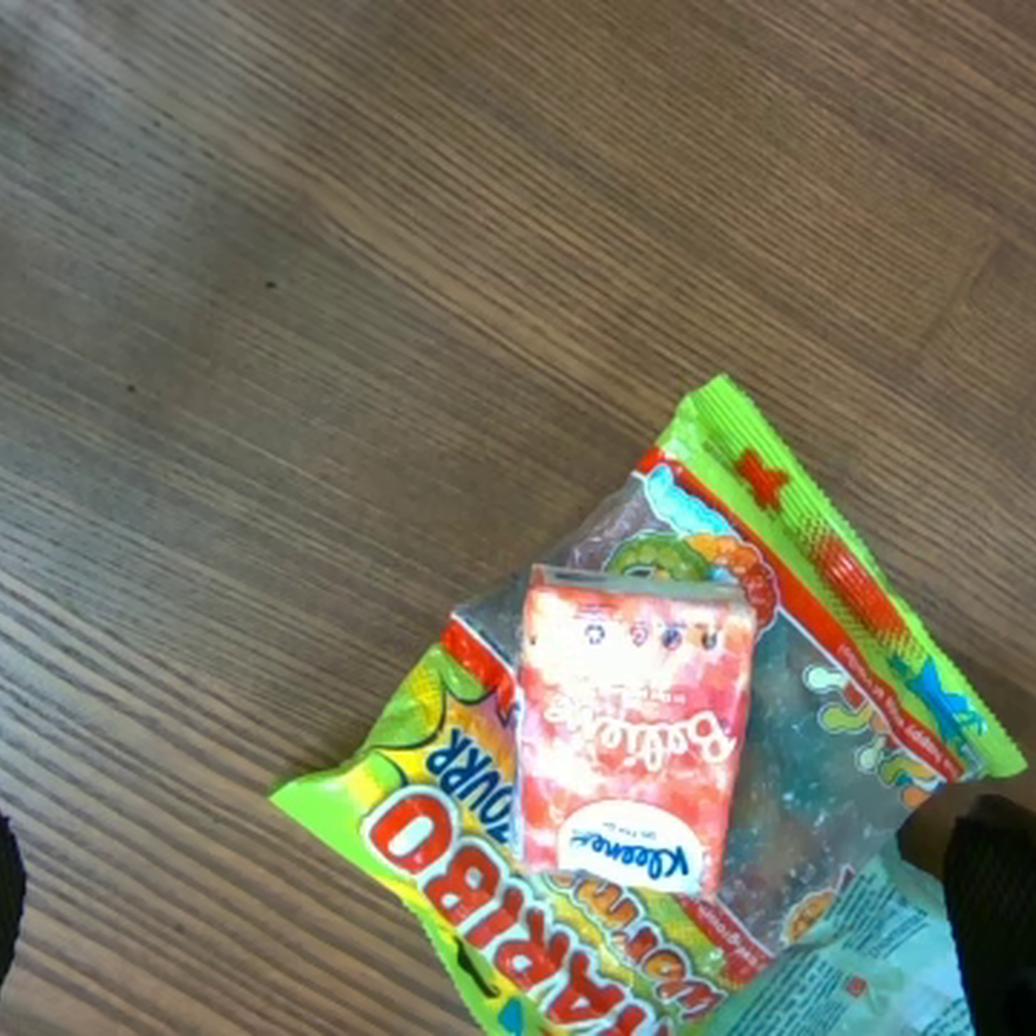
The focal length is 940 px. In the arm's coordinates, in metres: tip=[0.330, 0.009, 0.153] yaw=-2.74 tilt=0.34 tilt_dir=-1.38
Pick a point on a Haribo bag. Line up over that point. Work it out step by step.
Haribo bag: at (579, 953)
Going straight down, the gripper lands at: (443, 565)
Error right in the picture ≈ 0.035 m
Error up in the picture ≈ -0.101 m
Picture right, in the arm's axes = (cos(yaw), sin(yaw)) = (cos(-2.74), sin(-2.74)) = (-0.920, -0.391)
Picture up, in the arm's axes = (-sin(yaw), cos(yaw)) = (0.391, -0.920)
Move = error right * picture right + error up * picture up = 0.035 * (-0.920, -0.391) + (-0.101) * (0.391, -0.920) = (-0.072, 0.079) m
Target = tip + move = (0.330, 0.009) + (-0.072, 0.079) = (0.258, 0.088) m
Distance to move = sqrt((-0.072)^2 + 0.079^2) = 0.107 m
Lined up before moving (within 0.02 m)? 0.107 >= 0.02, so no
